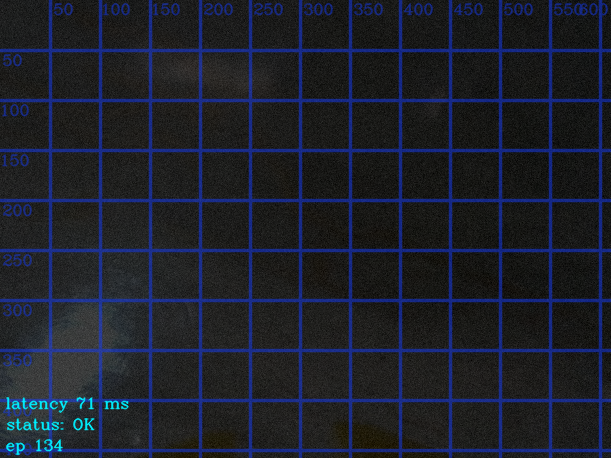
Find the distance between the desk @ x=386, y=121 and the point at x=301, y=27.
~0.7 inches

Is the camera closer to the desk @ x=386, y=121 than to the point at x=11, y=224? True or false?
true

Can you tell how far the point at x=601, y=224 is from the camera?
~3.0 inches

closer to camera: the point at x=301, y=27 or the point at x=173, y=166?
the point at x=301, y=27

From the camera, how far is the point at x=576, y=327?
~3.6 inches

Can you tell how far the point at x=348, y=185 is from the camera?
~3.3 inches

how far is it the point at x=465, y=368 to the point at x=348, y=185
~1.9 inches

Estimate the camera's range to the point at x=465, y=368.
~4.2 inches

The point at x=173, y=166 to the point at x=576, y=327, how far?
~2.8 inches

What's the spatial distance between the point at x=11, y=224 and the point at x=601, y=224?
~4.4 inches

